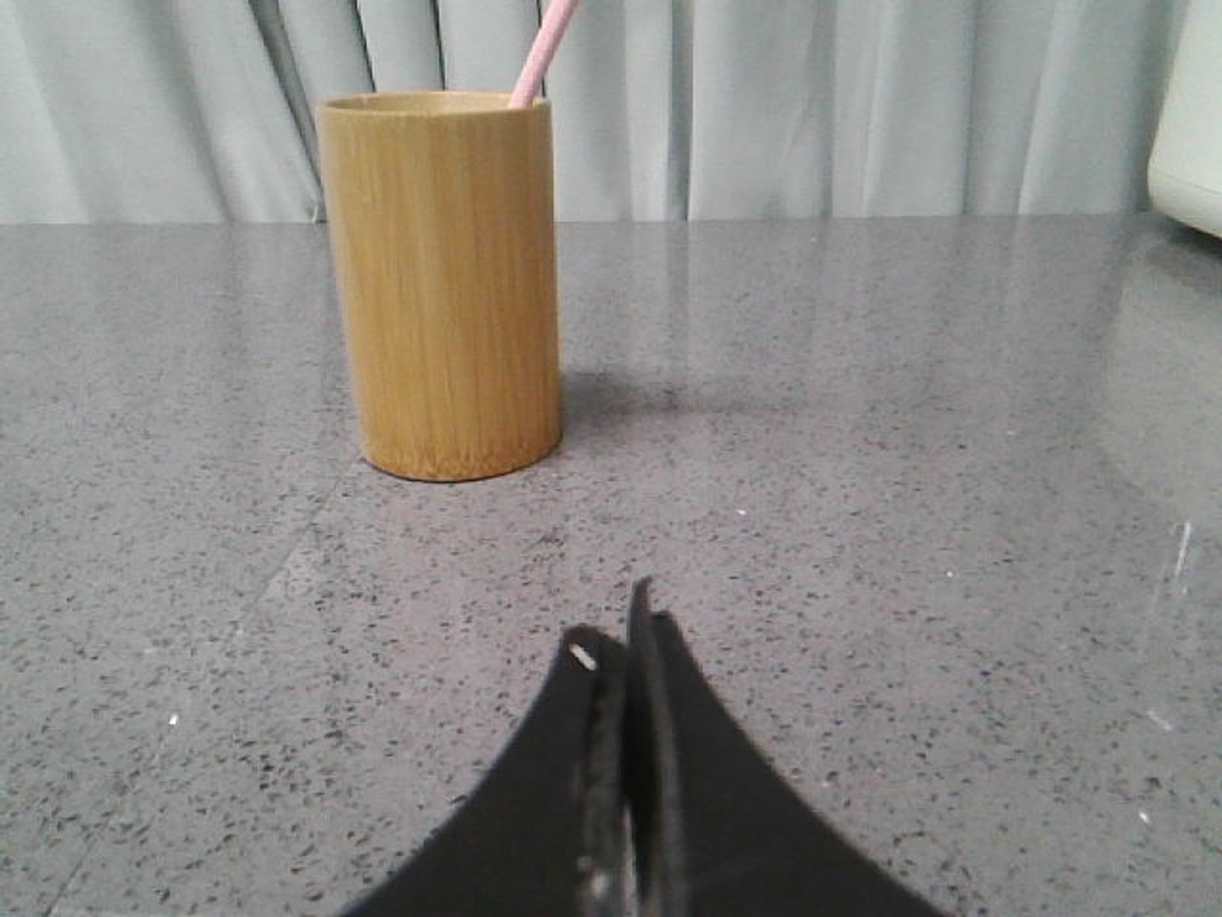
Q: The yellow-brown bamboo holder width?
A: 75 mm
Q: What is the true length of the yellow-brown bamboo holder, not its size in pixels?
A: 149 mm
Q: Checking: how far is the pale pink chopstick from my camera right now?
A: 308 mm
